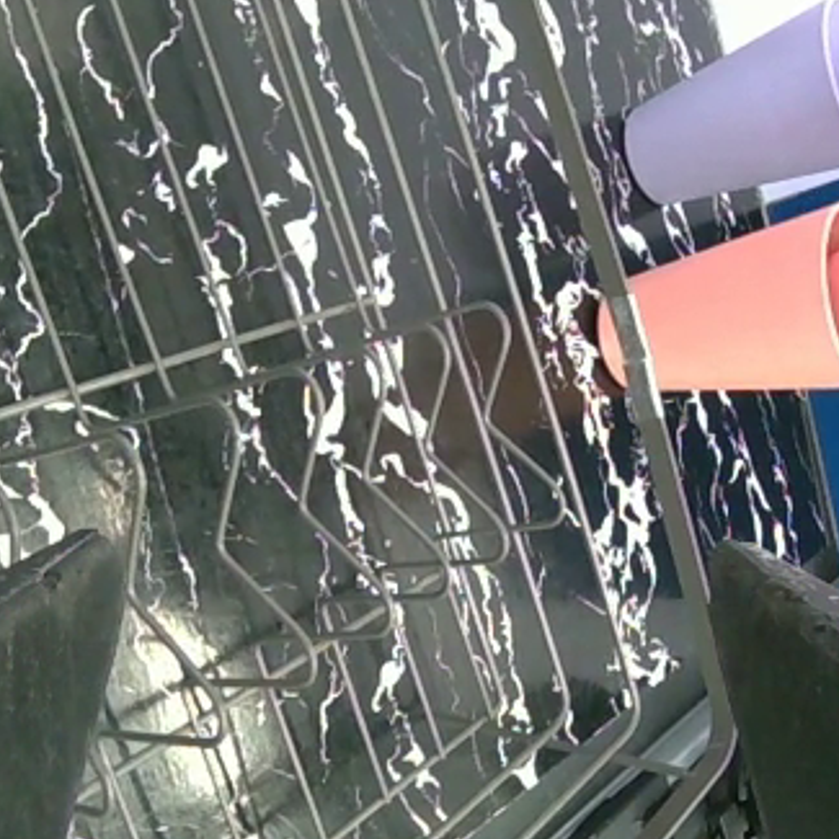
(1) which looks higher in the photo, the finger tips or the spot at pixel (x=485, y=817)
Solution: the finger tips
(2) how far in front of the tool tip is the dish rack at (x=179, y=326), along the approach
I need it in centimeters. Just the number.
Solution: 17.4
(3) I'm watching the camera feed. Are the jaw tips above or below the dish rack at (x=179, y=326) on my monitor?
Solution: below
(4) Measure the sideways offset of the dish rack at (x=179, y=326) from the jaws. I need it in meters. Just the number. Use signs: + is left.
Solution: +0.088
